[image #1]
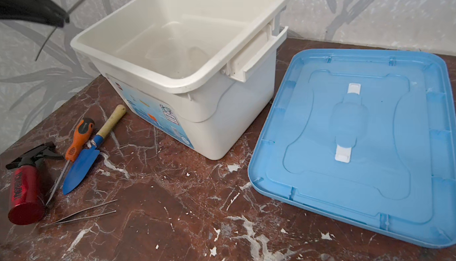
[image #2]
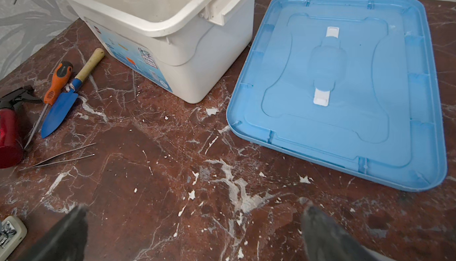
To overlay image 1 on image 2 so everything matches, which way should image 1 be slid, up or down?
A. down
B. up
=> B. up
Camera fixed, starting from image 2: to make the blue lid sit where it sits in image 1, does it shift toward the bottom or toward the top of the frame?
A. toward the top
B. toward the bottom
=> B. toward the bottom
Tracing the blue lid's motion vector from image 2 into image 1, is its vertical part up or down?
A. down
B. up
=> A. down
